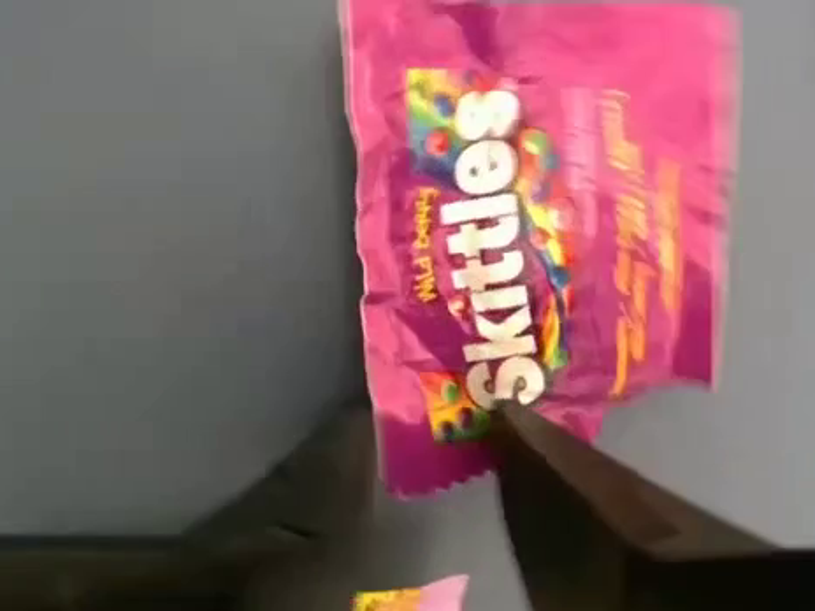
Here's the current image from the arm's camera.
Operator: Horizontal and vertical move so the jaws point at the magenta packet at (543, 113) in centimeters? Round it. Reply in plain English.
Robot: The alignment correction needed for the magenta packet at (543, 113) in the gripper's own frame is 2 cm right and 5 cm up.
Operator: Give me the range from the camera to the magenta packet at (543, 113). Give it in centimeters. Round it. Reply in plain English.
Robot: Relative to the camera, the magenta packet at (543, 113) sits at a depth of 9 cm.
